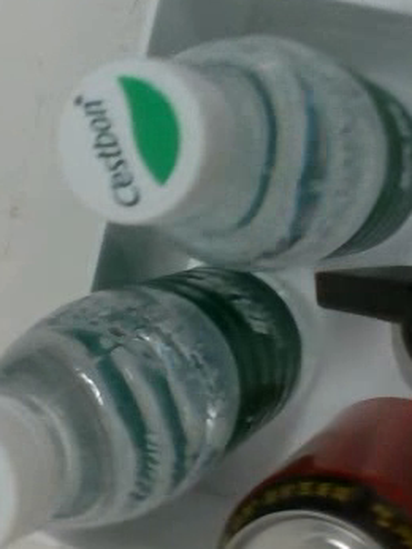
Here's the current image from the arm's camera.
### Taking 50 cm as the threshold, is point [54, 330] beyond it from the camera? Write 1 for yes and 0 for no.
0

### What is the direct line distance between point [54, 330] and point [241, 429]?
Around 7.0 cm.

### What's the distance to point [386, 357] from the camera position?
Around 33.8 cm.

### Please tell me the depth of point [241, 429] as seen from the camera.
Around 27.7 cm.

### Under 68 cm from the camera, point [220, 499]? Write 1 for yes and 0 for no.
1

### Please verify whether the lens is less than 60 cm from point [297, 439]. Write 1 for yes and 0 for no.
1

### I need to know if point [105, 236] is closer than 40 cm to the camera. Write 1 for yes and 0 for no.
1

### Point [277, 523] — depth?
Around 24.7 cm.

